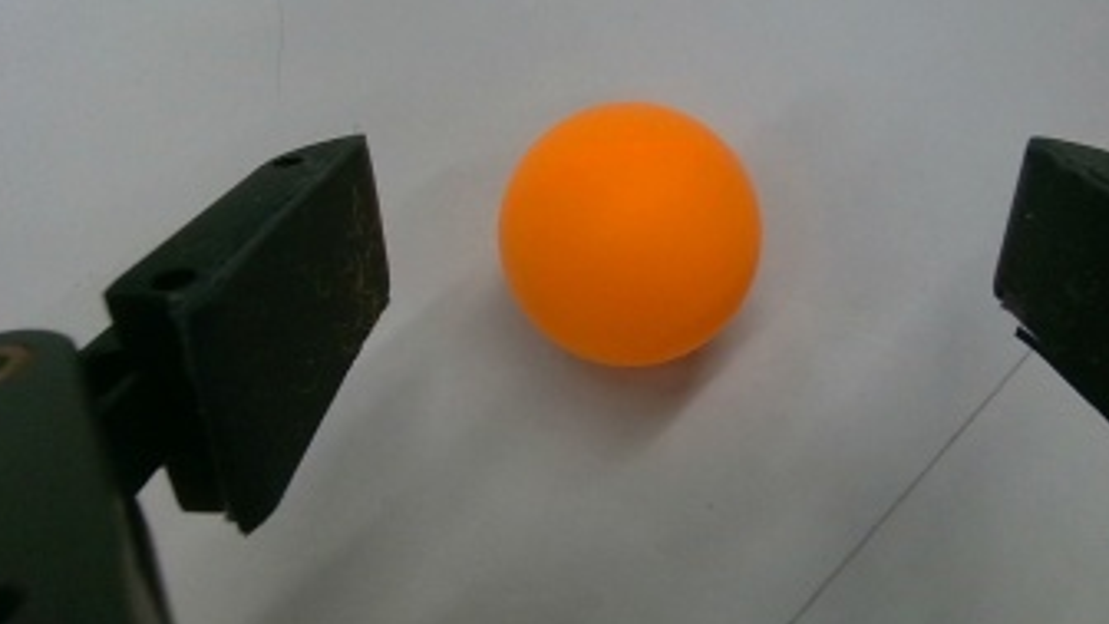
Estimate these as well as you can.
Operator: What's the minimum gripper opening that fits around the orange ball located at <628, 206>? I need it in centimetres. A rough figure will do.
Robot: 4 cm.
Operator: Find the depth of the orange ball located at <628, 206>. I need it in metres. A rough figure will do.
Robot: 0.10 m.
